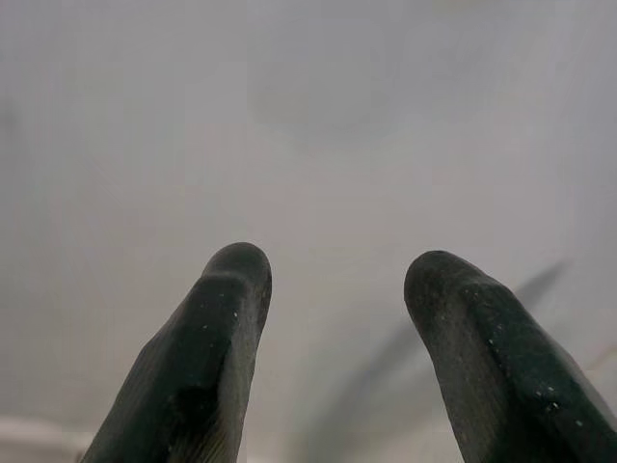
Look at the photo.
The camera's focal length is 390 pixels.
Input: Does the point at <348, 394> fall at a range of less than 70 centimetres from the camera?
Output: Yes.
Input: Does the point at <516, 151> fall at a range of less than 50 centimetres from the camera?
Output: Yes.
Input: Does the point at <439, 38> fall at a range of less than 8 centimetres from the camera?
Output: No.
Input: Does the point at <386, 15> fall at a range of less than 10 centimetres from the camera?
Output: No.
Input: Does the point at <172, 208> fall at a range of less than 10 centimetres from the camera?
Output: No.
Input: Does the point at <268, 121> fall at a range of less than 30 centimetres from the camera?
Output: Yes.
